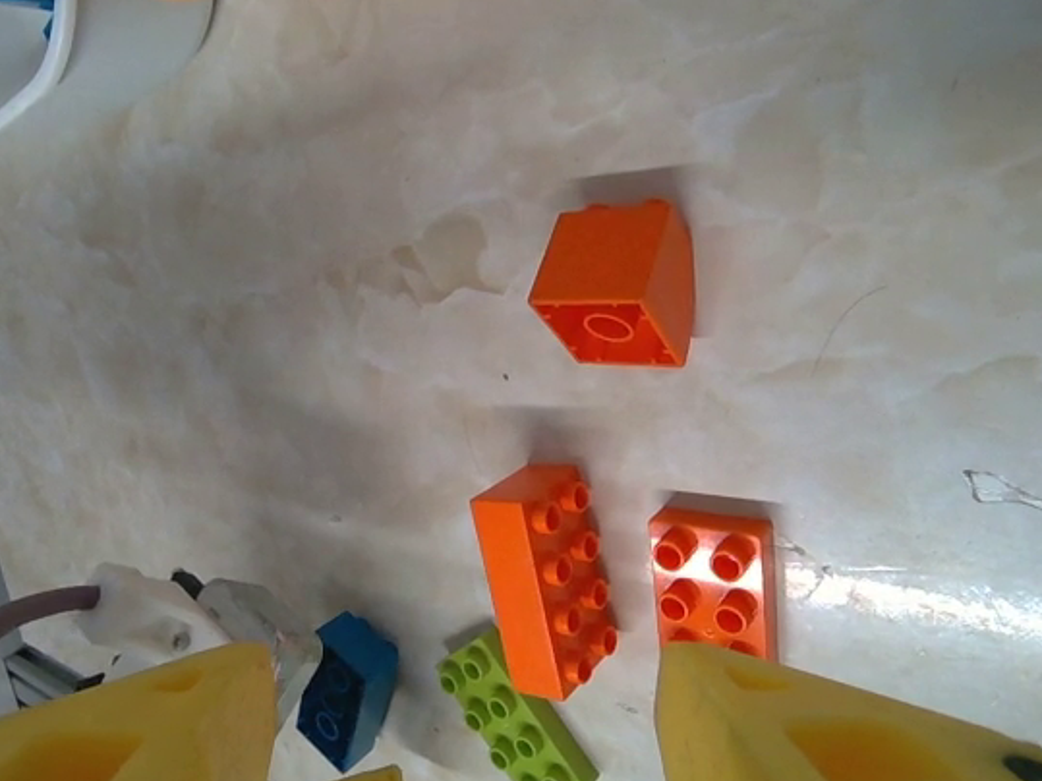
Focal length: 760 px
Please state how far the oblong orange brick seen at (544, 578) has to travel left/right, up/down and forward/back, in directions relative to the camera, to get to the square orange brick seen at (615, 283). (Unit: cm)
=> right: 1.3, up: 8.0, back: 3.8
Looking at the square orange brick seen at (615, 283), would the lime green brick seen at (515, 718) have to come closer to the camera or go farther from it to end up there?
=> closer
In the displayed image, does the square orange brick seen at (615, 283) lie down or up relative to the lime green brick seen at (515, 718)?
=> up
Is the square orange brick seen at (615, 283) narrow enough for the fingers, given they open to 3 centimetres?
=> No.
